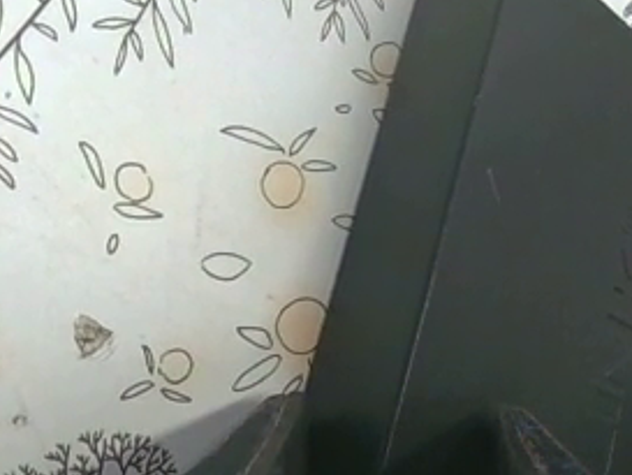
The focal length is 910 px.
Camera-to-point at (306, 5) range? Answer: 158mm.
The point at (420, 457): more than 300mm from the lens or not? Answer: No.
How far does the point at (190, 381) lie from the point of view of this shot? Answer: 143mm.
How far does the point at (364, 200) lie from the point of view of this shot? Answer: 156mm.
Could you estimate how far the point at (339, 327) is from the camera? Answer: 149mm.
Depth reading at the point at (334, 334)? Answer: 150mm.
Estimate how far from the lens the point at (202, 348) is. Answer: 144mm.
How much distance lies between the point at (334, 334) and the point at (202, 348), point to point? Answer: 22mm.
